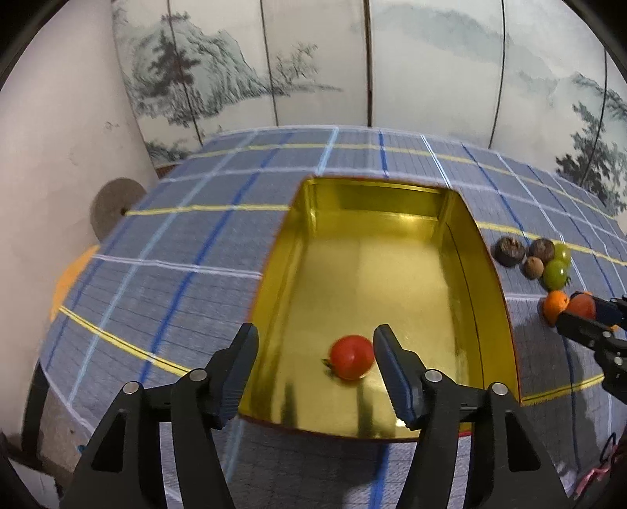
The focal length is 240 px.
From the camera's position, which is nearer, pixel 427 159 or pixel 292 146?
pixel 427 159

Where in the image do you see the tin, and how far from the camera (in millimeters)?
[502, 314], 129 millimeters

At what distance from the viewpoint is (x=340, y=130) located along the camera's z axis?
49.2 centimetres

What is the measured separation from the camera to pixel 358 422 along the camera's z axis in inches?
5.38

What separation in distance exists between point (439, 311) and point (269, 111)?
115.7 centimetres

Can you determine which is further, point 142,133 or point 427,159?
point 142,133

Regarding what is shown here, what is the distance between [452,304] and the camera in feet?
0.621

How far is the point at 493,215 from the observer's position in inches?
10.57

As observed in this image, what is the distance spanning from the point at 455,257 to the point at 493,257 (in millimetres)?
56

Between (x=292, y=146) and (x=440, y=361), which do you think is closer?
(x=440, y=361)

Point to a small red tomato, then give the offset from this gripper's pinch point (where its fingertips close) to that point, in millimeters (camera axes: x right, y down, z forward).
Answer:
(352, 356), offset (25, 24, 13)

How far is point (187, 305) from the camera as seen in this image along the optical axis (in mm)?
210

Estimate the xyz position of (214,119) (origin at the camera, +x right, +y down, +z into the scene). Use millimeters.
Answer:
(-532, -782, 1038)

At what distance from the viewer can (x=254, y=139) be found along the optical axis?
0.498 meters

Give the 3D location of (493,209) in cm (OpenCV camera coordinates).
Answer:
(26.6, -8.2, 27.6)

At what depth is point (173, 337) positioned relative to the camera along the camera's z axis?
187 millimetres

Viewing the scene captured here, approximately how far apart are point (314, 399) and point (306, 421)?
0.018m

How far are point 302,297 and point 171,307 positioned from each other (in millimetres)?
135

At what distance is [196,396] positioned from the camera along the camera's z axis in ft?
0.202
